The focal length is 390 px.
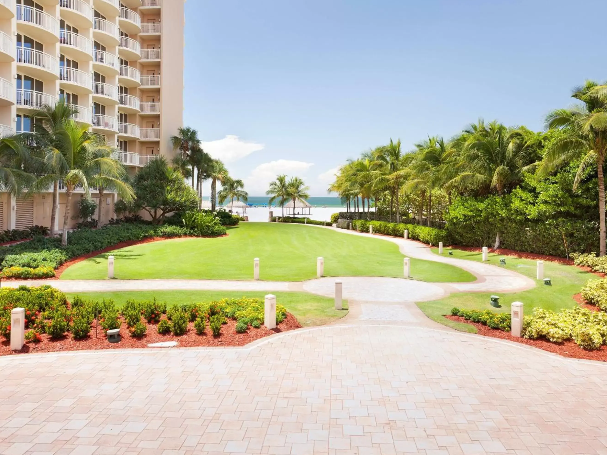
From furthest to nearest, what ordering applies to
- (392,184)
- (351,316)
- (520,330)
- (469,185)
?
(392,184), (469,185), (351,316), (520,330)

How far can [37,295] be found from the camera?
1157 centimetres

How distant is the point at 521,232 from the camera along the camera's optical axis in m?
24.5

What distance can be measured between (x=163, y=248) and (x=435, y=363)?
22723 mm

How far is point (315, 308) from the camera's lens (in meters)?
12.6

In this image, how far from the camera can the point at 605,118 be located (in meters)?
16.5

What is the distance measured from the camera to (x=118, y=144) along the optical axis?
133ft

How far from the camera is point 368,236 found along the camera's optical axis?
3934 cm

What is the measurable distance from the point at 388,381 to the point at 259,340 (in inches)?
132

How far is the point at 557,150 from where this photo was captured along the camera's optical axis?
19180 mm

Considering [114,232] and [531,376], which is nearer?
[531,376]

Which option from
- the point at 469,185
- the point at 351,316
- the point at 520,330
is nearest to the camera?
the point at 520,330

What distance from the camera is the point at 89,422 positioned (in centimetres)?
569

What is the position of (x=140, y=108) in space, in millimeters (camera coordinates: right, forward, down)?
(-17573, 42619, -12892)

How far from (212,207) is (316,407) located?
47531mm

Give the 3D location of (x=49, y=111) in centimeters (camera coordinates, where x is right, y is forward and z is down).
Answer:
(-1492, 2333, -681)

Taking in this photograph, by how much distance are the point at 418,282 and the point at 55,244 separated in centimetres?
1954

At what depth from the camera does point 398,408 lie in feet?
20.0

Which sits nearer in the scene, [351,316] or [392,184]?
[351,316]

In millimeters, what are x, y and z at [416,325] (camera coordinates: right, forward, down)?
(3169, 10922, 2739)

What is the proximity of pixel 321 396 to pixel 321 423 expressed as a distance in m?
0.82

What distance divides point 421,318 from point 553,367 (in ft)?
13.7

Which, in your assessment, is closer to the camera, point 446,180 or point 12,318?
point 12,318
